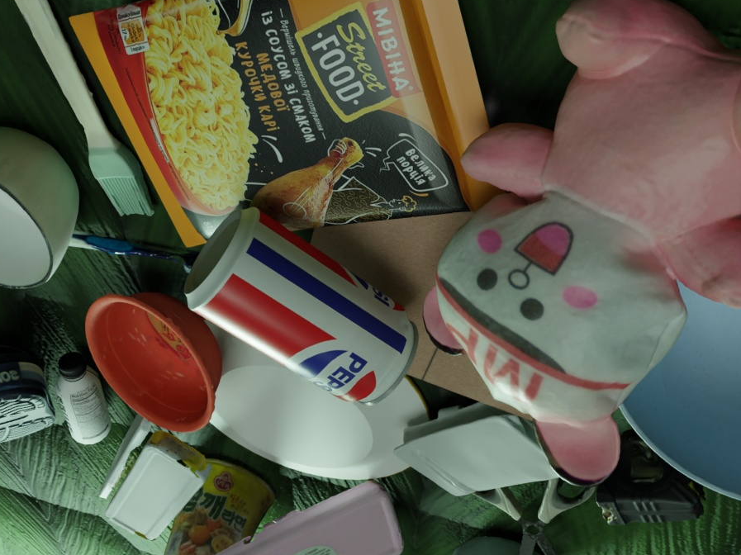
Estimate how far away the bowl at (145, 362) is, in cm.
60.7
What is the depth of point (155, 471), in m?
0.688
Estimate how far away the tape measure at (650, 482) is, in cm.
52.0
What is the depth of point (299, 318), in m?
0.423
